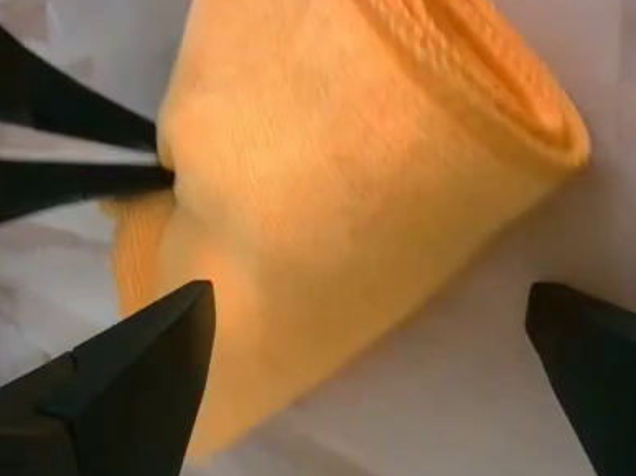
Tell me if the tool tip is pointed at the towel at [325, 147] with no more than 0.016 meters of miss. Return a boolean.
False
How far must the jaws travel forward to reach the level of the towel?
0.023 meters.
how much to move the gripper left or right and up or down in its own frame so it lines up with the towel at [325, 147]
Left by 0.013 meters and up by 0.026 meters.
